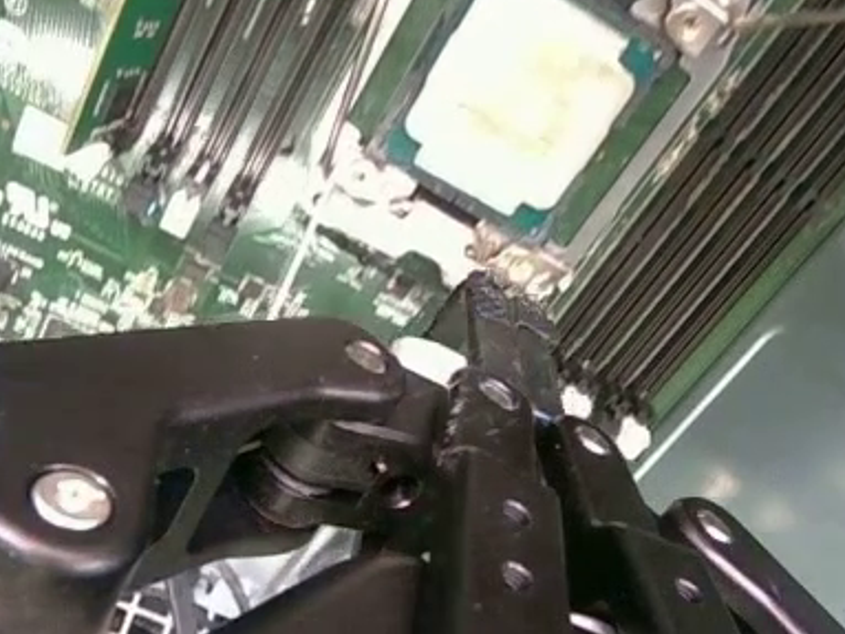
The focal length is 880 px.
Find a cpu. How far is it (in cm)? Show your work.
Pixel: (526, 89)
Edge pixels: (463, 190), (579, 8)
Size in the image = sqrt((579 - 463)^2 + (190 - 8)^2) = 216 px
Physical size: about 4.9 cm
Distance from the camera = focal length * physical size / size in the image = 880 * 4.9 / 216 = 20.0 cm
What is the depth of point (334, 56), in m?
0.204
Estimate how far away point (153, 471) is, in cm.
7.7
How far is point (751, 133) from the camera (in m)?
0.215
